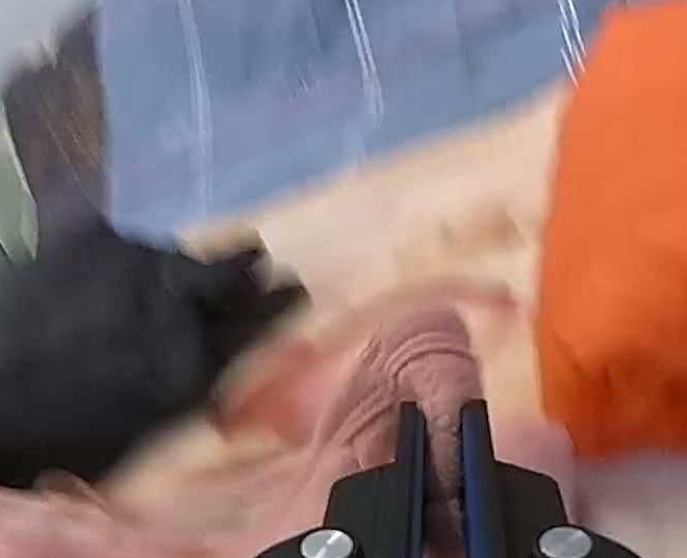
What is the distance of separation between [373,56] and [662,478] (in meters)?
0.81

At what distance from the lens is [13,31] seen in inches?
56.49

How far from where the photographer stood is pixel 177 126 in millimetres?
1100

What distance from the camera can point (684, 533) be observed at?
18.2 cm

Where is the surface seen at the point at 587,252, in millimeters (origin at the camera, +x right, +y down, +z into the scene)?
(88, -9, 221)

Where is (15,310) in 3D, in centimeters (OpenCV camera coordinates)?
(-28.2, 2.8, 49.8)

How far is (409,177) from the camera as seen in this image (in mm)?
645

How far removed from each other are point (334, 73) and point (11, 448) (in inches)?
28.11

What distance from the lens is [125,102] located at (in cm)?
116.5

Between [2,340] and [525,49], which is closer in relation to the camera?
[2,340]

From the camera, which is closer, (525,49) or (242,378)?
(242,378)

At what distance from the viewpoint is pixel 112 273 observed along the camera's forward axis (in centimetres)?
53.5

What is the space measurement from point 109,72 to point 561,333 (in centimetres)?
119.7

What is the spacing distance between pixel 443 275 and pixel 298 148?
52.4 cm

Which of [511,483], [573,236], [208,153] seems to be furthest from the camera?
[208,153]

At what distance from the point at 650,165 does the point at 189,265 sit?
0.39m

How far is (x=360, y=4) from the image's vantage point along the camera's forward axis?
904 mm

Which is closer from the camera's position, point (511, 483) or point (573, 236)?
point (511, 483)

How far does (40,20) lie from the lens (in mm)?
1381

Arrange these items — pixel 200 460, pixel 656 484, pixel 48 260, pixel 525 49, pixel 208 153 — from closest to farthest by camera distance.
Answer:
pixel 656 484 < pixel 200 460 < pixel 48 260 < pixel 525 49 < pixel 208 153

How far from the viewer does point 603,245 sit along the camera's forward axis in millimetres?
214

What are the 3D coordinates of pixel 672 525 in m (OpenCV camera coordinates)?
(0.109, 0.086, 0.187)

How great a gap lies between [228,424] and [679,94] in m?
0.31
